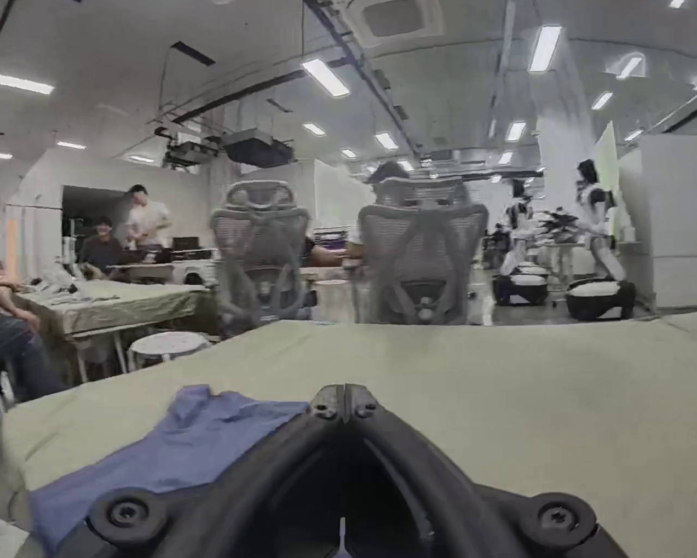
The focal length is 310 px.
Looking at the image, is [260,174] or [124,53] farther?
[260,174]

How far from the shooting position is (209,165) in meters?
7.129

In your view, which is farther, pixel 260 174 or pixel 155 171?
pixel 260 174

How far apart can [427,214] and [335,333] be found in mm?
535

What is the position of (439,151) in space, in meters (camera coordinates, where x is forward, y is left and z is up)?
(7.882, -2.527, 3.467)

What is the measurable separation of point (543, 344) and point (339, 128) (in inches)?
310.73

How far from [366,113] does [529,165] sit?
13.872 ft

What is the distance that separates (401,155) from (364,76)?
12.472 feet

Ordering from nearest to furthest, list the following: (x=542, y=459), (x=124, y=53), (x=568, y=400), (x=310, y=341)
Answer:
(x=542, y=459) → (x=568, y=400) → (x=310, y=341) → (x=124, y=53)

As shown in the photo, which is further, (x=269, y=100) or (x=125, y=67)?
(x=269, y=100)

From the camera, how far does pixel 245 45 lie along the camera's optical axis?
452.3cm

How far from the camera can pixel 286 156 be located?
275.08 inches

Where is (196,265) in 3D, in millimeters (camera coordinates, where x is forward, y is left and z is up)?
(2484, 1311, 104)

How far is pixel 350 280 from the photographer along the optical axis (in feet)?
5.039

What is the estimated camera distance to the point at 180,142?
19.704 ft

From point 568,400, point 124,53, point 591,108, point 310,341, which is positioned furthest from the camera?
point 591,108

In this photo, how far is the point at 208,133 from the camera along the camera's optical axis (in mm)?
6437

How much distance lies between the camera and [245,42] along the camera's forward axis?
441.1 cm

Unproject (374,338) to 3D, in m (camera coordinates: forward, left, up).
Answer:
(1.030, -0.088, -0.198)

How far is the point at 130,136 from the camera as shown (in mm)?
5587

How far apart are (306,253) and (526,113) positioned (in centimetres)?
661.0

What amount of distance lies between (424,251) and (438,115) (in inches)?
297.69

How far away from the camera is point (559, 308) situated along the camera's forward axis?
2.918 metres
